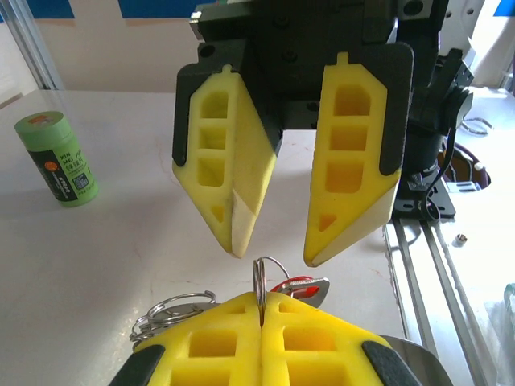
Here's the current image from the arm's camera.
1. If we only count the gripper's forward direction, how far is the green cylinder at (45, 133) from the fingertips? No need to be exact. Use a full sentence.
Along the gripper's pointing direction, the green cylinder at (45, 133) lies ahead of the fingertips by 25 centimetres.
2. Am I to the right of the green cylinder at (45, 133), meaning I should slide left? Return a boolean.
True
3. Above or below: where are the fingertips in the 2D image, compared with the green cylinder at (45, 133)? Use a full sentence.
The fingertips appear below the green cylinder at (45, 133) in the 2D image.
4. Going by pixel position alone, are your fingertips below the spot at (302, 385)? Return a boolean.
False.
